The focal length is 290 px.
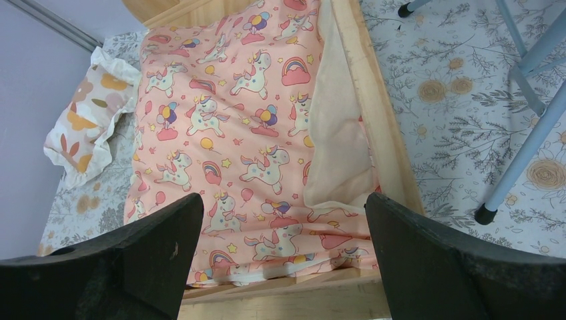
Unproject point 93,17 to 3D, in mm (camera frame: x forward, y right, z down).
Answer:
(744, -503, -382)

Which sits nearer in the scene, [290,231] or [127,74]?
[290,231]

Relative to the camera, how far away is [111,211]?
0.64 metres

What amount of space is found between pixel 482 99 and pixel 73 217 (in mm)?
863

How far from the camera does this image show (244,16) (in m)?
0.38

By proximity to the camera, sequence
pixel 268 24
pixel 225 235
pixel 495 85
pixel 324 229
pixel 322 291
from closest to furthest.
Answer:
pixel 322 291
pixel 324 229
pixel 225 235
pixel 268 24
pixel 495 85

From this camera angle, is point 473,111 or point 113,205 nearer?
point 473,111

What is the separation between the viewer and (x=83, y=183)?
670 mm

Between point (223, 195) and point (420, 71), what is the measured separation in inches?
14.37

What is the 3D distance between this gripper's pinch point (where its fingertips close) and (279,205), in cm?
16.3

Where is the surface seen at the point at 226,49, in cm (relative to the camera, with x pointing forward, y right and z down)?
(38.4, -7.9, -15.2)

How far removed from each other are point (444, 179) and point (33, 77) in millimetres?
947

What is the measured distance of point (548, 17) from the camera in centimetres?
41.2

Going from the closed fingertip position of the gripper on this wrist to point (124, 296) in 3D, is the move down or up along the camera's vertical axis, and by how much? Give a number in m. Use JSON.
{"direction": "down", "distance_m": 0.018}

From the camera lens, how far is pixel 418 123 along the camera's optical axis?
0.44 m

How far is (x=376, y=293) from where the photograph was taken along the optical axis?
13.5 centimetres

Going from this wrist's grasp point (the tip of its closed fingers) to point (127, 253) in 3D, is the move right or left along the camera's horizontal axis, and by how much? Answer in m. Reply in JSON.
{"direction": "left", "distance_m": 0.043}

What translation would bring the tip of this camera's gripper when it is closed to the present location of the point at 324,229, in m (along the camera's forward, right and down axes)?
(0.137, 0.039, 0.048)

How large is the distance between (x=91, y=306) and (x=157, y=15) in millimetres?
634

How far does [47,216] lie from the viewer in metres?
0.75

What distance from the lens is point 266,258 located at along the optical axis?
11.96 inches

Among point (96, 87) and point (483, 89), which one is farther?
point (96, 87)

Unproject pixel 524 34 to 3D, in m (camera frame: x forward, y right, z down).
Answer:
(0.418, 0.350, -0.189)

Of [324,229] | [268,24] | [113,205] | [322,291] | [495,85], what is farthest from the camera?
[113,205]

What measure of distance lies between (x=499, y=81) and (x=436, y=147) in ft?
0.42

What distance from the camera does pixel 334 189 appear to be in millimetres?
302

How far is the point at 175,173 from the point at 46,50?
0.69 metres
